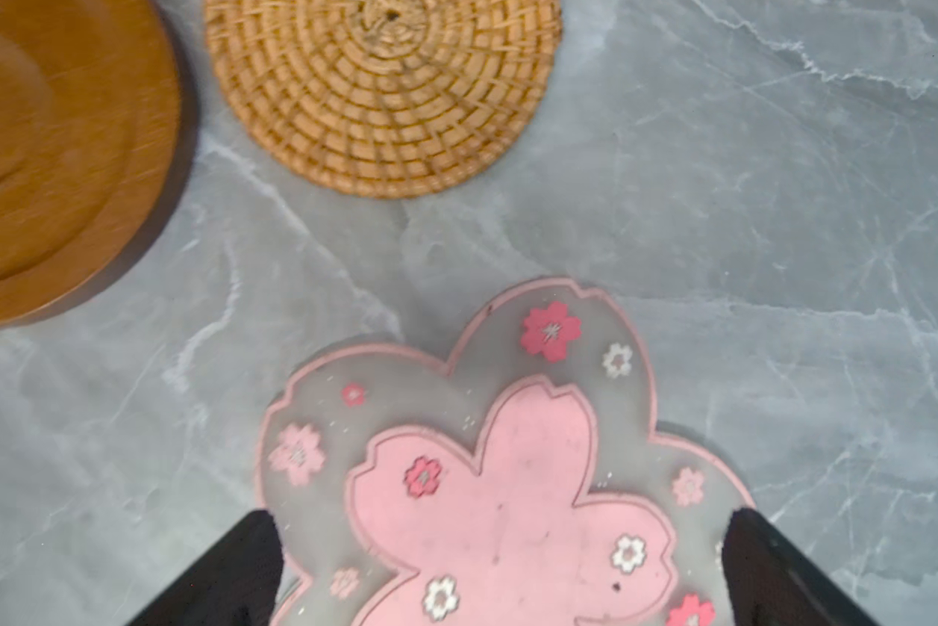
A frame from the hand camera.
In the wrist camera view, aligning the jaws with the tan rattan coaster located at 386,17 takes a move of 0.033 m left and 0.077 m up.
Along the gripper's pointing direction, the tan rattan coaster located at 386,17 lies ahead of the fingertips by 0.108 m.
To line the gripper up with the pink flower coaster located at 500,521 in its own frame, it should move 0.001 m right and 0.048 m down.
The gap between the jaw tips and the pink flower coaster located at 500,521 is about 0.061 m.
